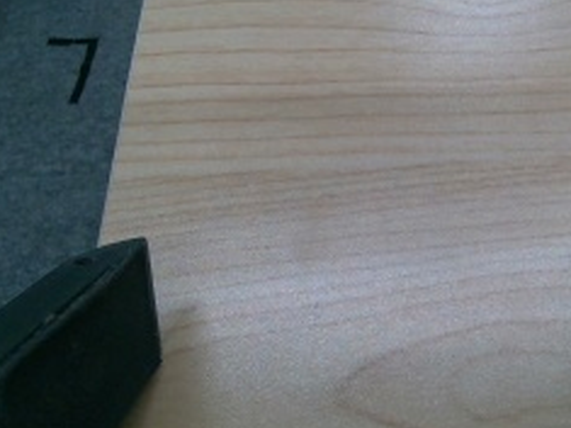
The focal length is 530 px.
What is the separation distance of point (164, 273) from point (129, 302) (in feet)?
0.086

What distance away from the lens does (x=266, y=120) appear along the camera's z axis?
4.78 inches

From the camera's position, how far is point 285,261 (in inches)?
4.10

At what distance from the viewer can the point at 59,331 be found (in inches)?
2.61

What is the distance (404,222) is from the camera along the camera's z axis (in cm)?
10.5

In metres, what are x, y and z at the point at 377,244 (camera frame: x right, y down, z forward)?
(0.019, 0.006, 0.103)

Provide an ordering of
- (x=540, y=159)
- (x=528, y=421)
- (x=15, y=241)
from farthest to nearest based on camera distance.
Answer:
(x=15, y=241) → (x=540, y=159) → (x=528, y=421)

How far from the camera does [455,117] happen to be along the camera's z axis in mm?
115

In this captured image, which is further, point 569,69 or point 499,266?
point 569,69

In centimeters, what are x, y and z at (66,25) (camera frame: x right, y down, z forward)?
(-44.6, -39.1, 117.8)

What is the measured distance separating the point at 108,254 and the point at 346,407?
4.6 cm

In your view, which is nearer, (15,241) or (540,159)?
(540,159)

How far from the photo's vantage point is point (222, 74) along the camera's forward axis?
129mm

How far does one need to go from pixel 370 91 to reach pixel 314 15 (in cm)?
2.8

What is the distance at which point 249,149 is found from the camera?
0.388 ft

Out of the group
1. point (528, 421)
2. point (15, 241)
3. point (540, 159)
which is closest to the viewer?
point (528, 421)

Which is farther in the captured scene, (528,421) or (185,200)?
(185,200)

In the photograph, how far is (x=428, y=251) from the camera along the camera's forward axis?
0.331 feet

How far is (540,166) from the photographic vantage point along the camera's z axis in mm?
106

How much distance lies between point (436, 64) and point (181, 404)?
9.2 centimetres

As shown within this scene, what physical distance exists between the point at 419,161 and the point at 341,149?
0.017m

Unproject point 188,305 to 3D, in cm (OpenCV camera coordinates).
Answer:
(-1.8, 1.7, 10.3)

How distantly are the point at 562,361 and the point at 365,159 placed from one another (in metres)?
0.056
